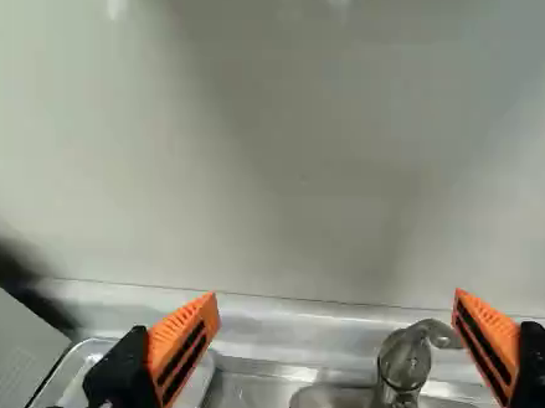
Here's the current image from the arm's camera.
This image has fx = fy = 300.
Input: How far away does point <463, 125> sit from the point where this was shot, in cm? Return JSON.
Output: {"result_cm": 20.3}
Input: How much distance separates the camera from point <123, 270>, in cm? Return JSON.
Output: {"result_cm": 46.2}
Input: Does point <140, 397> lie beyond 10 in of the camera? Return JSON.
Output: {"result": false}
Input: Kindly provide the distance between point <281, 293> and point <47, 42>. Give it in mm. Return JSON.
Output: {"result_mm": 332}
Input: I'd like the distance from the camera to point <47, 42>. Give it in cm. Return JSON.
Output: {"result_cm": 26.1}
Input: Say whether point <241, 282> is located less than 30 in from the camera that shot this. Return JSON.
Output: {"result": true}
